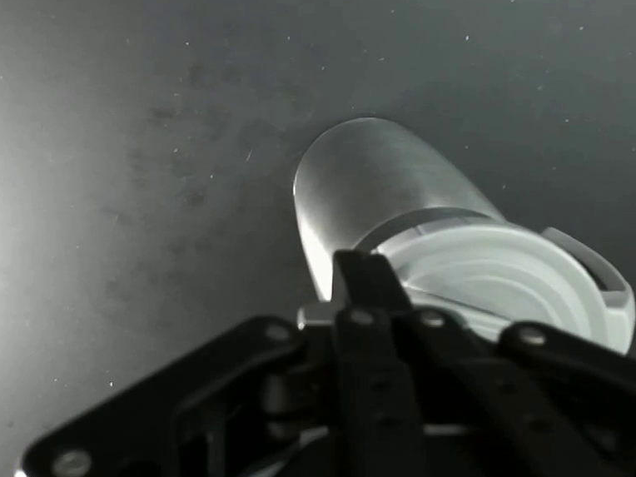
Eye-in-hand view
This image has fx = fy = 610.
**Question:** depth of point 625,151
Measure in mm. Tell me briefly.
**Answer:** The z-distance from the camera to point 625,151 is 427 mm.

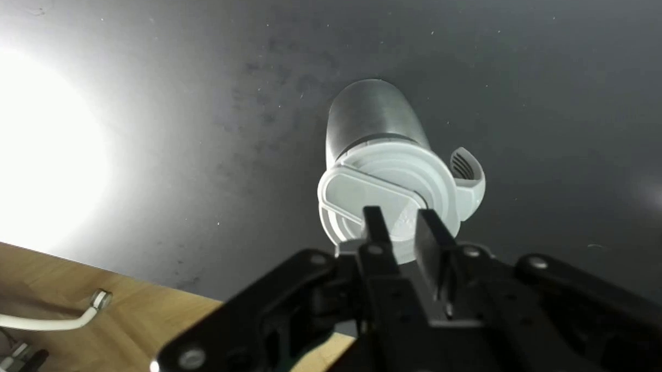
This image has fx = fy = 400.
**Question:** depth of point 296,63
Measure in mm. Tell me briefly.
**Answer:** The z-distance from the camera to point 296,63 is 449 mm.

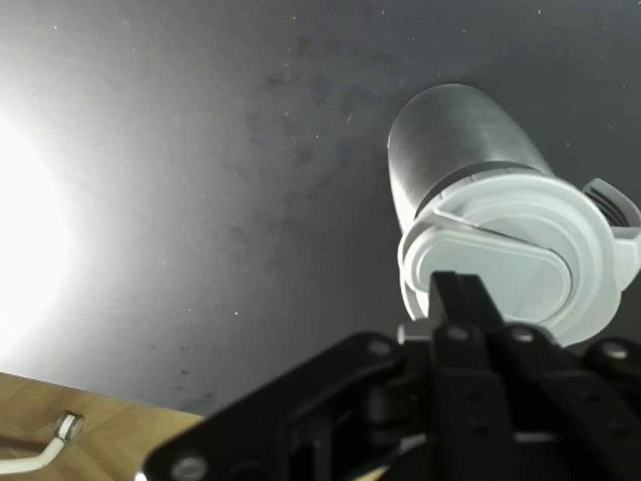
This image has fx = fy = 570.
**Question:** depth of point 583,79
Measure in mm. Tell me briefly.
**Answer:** The z-distance from the camera to point 583,79 is 416 mm.

